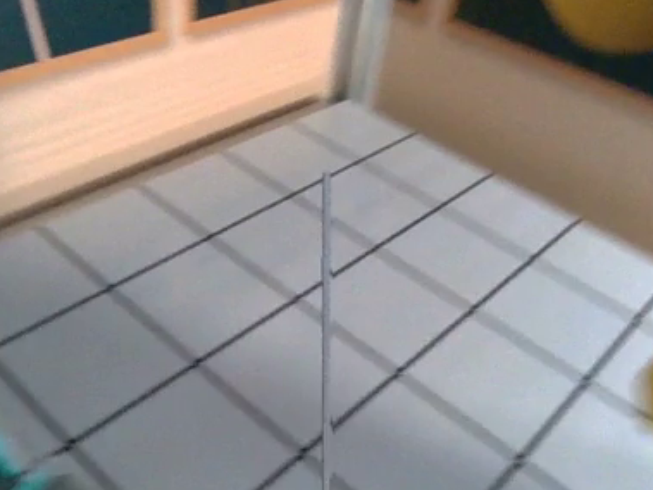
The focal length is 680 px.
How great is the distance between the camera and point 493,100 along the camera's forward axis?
0.747 metres

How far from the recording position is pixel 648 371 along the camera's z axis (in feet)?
0.604

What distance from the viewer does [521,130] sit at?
0.737m

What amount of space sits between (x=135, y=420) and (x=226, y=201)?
0.823ft

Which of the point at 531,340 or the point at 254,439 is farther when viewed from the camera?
the point at 531,340

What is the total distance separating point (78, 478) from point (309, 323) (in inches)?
7.82

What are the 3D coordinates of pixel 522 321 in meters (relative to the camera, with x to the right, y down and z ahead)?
(0.156, 0.061, 0.542)

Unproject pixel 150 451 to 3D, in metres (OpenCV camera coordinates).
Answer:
(-0.107, 0.125, 0.401)

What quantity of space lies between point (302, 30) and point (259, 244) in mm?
297

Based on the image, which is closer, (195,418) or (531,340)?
(195,418)

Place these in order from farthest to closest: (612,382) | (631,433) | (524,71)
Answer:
(524,71) > (612,382) > (631,433)

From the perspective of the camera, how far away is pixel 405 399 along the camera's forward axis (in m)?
0.462

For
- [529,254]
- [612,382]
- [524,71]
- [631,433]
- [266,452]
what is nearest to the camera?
[266,452]

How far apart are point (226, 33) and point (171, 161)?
134mm

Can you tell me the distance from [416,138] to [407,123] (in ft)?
0.246

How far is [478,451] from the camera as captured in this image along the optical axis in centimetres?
43.6

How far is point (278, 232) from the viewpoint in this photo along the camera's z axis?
59.1 cm

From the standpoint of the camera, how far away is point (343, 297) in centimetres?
53.5

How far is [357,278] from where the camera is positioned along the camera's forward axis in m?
0.557

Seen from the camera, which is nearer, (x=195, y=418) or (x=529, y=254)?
(x=195, y=418)

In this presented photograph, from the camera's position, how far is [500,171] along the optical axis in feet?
2.517

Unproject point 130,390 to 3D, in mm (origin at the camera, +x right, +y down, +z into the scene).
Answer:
(-128, 95, 435)

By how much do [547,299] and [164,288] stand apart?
0.312 m
